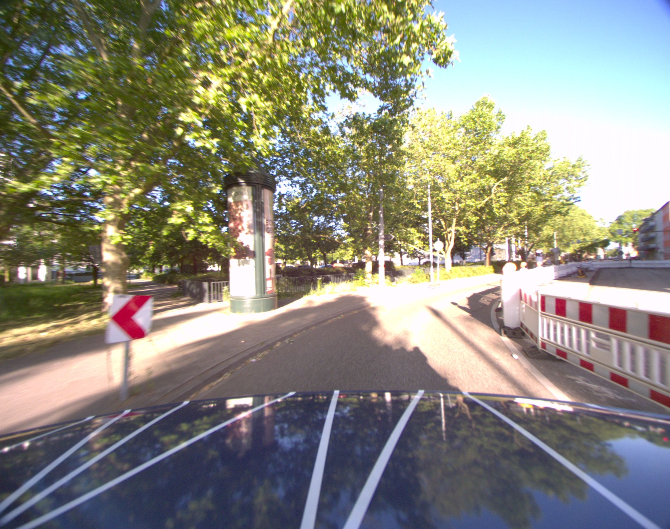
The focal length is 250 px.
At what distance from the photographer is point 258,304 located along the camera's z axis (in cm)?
779

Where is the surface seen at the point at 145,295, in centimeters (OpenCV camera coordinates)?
(-1241, 202, 1644)

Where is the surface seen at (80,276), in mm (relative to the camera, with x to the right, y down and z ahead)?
(-47112, 2127, 46486)

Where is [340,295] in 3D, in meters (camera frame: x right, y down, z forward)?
(0.25, 1.57, 12.61)

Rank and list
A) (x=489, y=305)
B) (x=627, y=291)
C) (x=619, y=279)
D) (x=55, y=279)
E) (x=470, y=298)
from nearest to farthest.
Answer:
(x=489, y=305)
(x=470, y=298)
(x=627, y=291)
(x=619, y=279)
(x=55, y=279)

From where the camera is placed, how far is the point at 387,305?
33.8ft

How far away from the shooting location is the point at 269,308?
805 cm

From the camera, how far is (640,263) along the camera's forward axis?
36.3 metres

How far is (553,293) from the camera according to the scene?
487 inches

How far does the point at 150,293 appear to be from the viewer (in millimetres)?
17358

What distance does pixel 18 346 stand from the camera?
17.3 ft

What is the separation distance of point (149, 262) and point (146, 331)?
75.2 feet

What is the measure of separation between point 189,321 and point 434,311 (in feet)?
26.4

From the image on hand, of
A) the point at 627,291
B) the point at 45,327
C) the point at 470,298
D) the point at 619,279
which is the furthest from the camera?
the point at 619,279

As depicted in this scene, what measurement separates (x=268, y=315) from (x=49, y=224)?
15825 millimetres

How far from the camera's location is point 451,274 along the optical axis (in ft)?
73.6

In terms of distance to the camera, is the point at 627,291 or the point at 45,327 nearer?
the point at 45,327

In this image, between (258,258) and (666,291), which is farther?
(666,291)

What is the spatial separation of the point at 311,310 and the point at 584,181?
114 ft

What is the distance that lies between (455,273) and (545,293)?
10114 mm

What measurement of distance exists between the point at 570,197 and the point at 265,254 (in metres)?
32.7

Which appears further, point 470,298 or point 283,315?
point 470,298

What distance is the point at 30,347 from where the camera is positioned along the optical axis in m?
5.09
